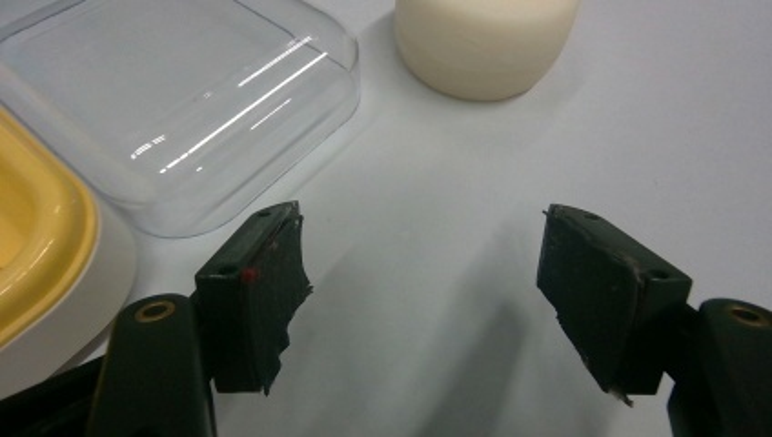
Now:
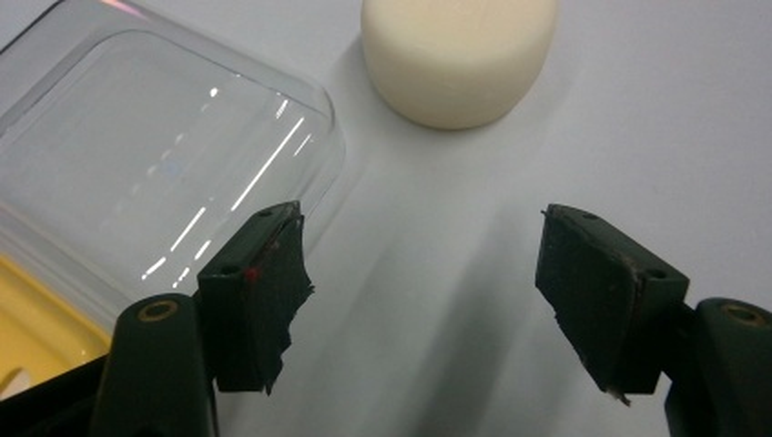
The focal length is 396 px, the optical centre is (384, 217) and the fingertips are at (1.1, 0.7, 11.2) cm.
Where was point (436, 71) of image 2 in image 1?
[464, 20]
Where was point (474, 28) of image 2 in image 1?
out of view
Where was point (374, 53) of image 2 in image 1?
[404, 4]
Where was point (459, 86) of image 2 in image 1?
[484, 41]
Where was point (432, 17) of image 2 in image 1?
out of view
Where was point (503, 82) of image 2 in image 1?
[525, 48]
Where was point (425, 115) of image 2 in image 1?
[442, 75]
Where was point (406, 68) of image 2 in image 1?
[436, 14]
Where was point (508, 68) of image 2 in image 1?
[532, 32]
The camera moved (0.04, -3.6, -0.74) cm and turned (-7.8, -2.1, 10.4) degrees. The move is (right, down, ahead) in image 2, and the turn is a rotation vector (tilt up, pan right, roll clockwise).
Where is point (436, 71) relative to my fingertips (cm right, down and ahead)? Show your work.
In image 1: (464, 20)
Lens distortion: small
Without the rotation = (464, 20) rotated by (7.8, 2.1, -10.4) degrees = (441, -68)
Disparity in y = -68 − 71 = -139 px
Pixels from centre = -68 − 217 = -285 px
Depth = (focal length × move down − pixels from centre × move ahead) / disparity = (396 × (-3.6) − (-285) × (-0.74)) / (-139) = (-1425.6 − 210.9) / (-139) = -1636.5 / (-139) = 11.8 cm
Right of the camera = (x − centre x) × depth / focal length = (436 − 384) × 11.8 / 396 = 1.5 cm
Down from the camera = (y − centre y) × depth / focal length = (71 − 217) × 11.8 / 396 = -4.4 cm
From the fingertips = (right, down, depth) − fingertips = (1.5, -4.4, 11.8) − (1.1, 0.7, 11.2) = (0.4, -5.1, 0.6) cm
Between the fingers? no
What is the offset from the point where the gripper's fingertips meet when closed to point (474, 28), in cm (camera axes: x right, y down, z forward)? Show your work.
In image 1: out of view, so can't triangulate
Estimated depth ≈ 11.8 cm
Right of the camera = (x − centre x) × depth / focal length = (474 − 384) × 11.8 / 396 = 2.7 cm
Down from the camera = (y − centre y) × depth / focal length = (28 − 217) × 11.8 / 396 = -5.6 cm
From the fingertips = (right, down, depth) − fingertips = (2.7, -5.6, 11.8) − (1.1, 0.7, 11.2) = (1.6, -6.3, 0.6) cm
Between the fingers? no
